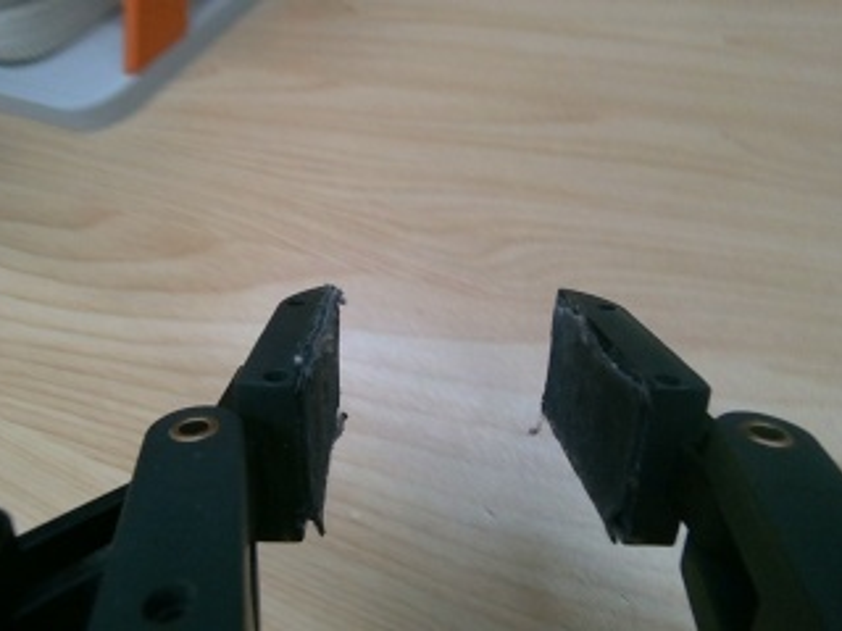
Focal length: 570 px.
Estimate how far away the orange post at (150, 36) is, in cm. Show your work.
Physical span: about 2.6 cm
Endpoints: (124, 36), (180, 36)
Apparent span = 180 - 124 = 56 px
Distance = focal length * physical span / apparent span = 570 * 2.6 / 56 = 26.5 cm
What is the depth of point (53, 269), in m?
0.21
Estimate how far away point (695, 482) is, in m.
0.07
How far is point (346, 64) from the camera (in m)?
0.26
